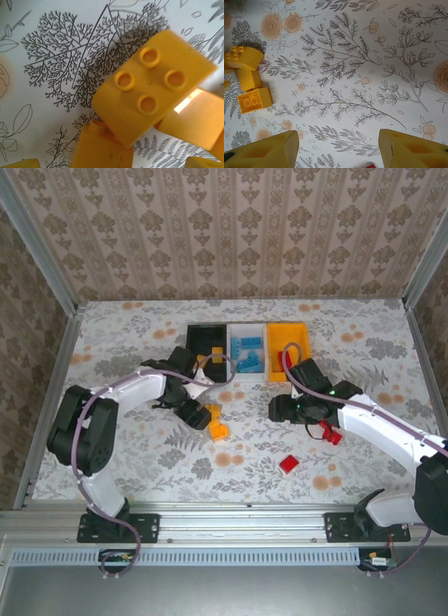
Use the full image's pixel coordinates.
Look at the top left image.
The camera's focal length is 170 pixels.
With respect to the gripper, is the four-stud yellow brick at (156,95) located on the left or on the right? Answer in a sentence. For alignment with the four-stud yellow brick at (156,95), the direction of travel is right.
To get my fingers lined up with the yellow lego at (99,166), which way and how far do I move sideways? Answer in a sentence. The lateral offset of the yellow lego at (99,166) from the gripper fingertips is 0.007 m left.
So how far away from us is the yellow lego at (99,166) in this picture? Answer in a sentence. From where the picture was taken, the yellow lego at (99,166) is about 0.088 m away.
